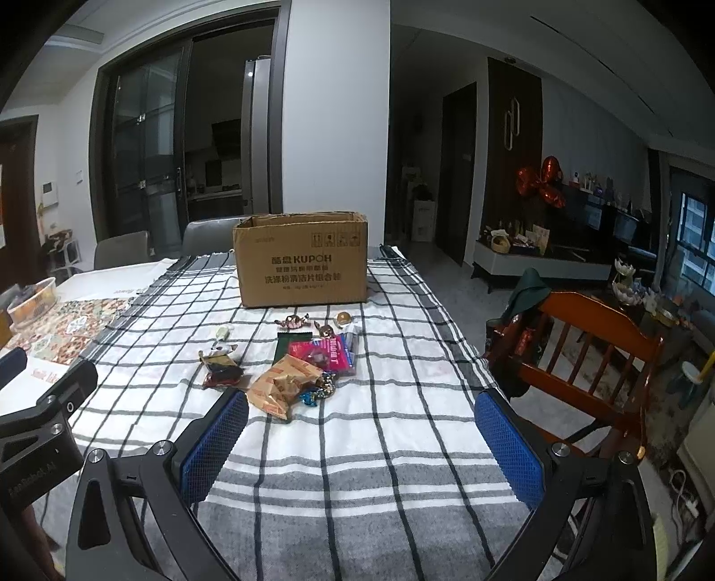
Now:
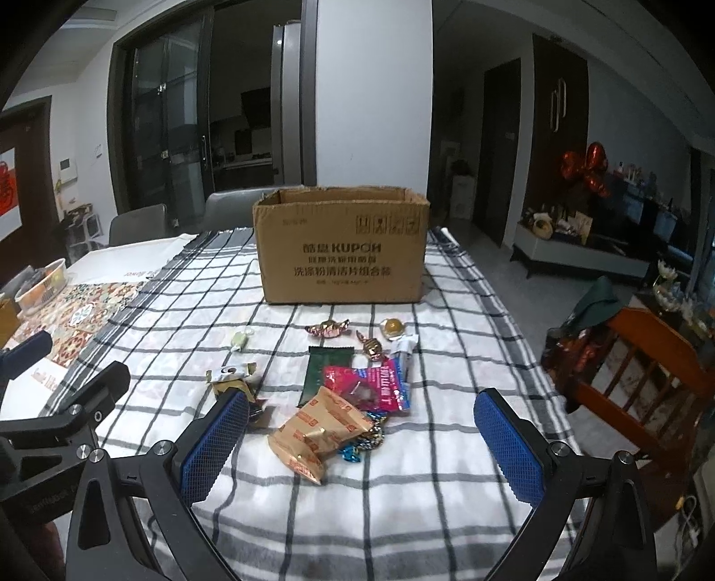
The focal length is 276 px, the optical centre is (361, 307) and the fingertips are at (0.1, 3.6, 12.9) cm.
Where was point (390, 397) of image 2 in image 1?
[337, 358]
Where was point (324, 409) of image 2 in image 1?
[288, 364]
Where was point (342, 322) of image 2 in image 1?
[303, 316]
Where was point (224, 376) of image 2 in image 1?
[213, 353]
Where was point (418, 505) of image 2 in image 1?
[362, 434]
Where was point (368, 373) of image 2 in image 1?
[320, 342]
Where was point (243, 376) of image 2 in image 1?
[228, 352]
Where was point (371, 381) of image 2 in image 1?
[323, 347]
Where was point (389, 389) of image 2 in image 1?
[336, 353]
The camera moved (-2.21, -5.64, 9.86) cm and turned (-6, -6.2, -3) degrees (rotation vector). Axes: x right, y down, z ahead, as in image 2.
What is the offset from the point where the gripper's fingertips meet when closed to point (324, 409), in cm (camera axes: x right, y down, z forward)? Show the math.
Same point in image 1: (288, 364)
Lens distortion: small
Without the rotation = (288, 364) rotated by (6, 6.2, 3) degrees = (318, 330)
Disparity in y = 330 - 409 = -79 px
Pixels from centre = 330 - 307 = 23 px
Depth = (focal length × move down - pixels from centre × move ahead) / disparity = (276 × (-5.64) - 23 × 9.86) / (-79) = (-1556.64 - 226.78) / (-79) = -1783.42 / (-79) = 22.6 cm
Right of the camera ≈ -3.2 cm
Down from the camera ≈ 8.8 cm
From the fingertips = (right, down, depth) - fingertips = (-3.2, 8.8, 22.6) - (0.1, 3.6, 12.9) = (-3.3, 5.2, 9.7) cm
Between the fingers? no
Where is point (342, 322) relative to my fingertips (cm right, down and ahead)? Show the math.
Same point in image 1: (303, 316)
Lens distortion: small
Without the rotation = (303, 316) rotated by (6, 6.2, 3) degrees = (334, 285)
Disparity in y = 285 - 322 = -37 px
Pixels from centre = 285 - 307 = -22 px
Depth = (focal length × move down - pixels from centre × move ahead) / disparity = (276 × (-5.64) - (-22) × 9.86) / (-37) = (-1556.64 - (-216.92)) / (-37) = -1339.72 / (-37) = 36.2 cm
Right of the camera = (x - centre x) × depth / focal length = (342 - 361) × 36.2 / 276 = -2.5 cm
Down from the camera = (y - centre y) × depth / focal length = (322 - 307) × 36.2 / 276 = 2.0 cm
From the fingertips = (right, down, depth) - fingertips = (-2.5, 2.0, 36.2) - (0.1, 3.6, 12.9) = (-2.6, -1.6, 23.3) cm
Between the fingers? no
